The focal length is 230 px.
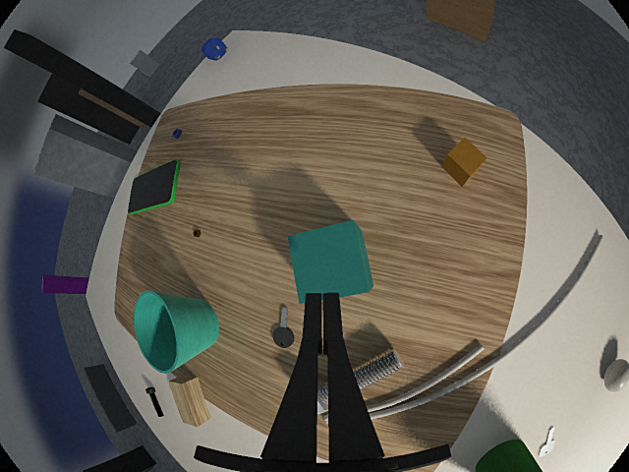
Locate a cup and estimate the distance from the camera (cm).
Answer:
[160,333], 22.7 cm

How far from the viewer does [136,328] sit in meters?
0.201

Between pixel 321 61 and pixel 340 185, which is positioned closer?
pixel 340 185

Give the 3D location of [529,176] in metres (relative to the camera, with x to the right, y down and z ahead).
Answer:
(0.221, -0.061, 0.164)

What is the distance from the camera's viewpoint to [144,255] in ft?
1.037

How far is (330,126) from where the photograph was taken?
23.9 cm

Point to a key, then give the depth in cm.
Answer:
(283, 331), 22.0 cm

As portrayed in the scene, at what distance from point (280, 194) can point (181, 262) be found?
170 mm

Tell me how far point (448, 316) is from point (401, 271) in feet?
0.201

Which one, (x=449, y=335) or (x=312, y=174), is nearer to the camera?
(x=449, y=335)

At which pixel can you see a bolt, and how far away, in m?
[365, 376], 0.172 m

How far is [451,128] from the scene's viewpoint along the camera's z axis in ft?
0.645

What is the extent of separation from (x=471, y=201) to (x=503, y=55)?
61.04 inches

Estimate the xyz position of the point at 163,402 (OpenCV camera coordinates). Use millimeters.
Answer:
(-261, 289, 273)

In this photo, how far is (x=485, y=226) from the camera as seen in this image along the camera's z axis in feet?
0.580

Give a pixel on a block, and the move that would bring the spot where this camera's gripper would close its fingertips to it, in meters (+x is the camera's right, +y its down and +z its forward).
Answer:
[330,261], offset (0.007, -0.019, 0.036)

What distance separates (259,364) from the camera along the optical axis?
22.7 cm

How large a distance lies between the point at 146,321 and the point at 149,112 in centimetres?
146.2

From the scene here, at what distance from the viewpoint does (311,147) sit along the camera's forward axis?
9.57 inches

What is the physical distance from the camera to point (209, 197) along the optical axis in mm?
280

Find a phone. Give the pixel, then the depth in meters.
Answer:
(154, 188), 0.317 meters

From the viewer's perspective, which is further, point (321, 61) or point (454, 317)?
point (321, 61)
